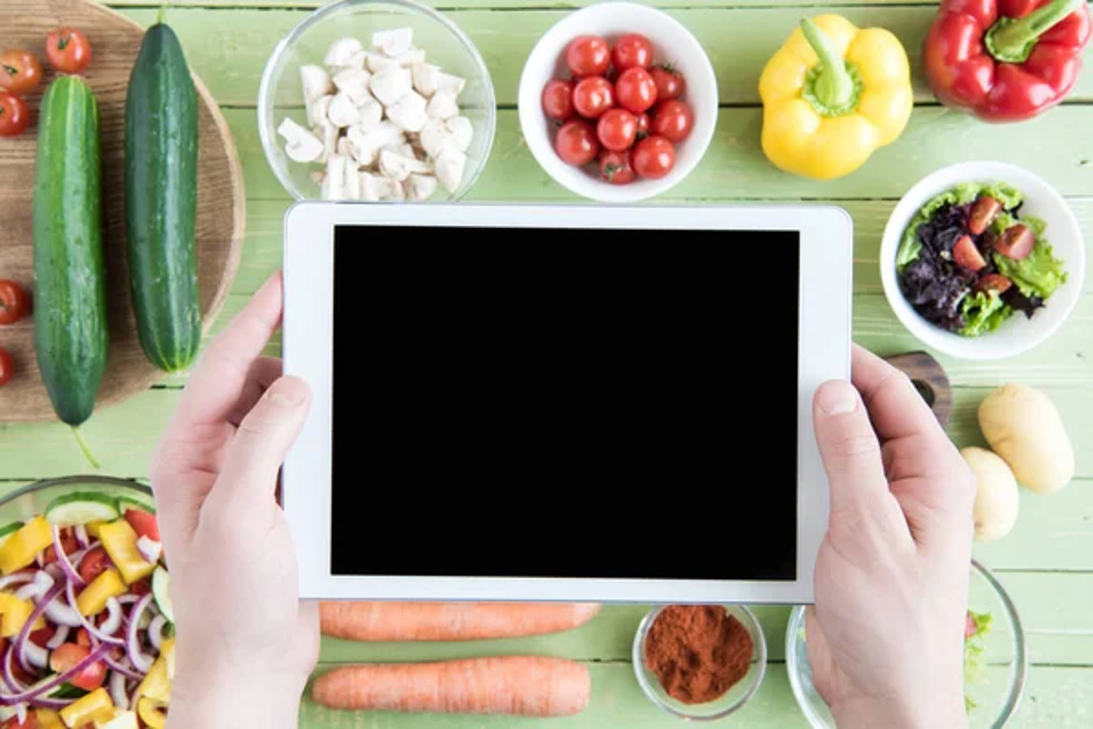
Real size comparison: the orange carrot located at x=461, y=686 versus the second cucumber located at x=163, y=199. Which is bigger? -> second cucumber
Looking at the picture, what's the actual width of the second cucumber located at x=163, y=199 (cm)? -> 3.7
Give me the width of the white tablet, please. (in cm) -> 24.5
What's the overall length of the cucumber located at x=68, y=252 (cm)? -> 20.5
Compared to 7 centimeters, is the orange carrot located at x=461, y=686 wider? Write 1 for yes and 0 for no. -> 0
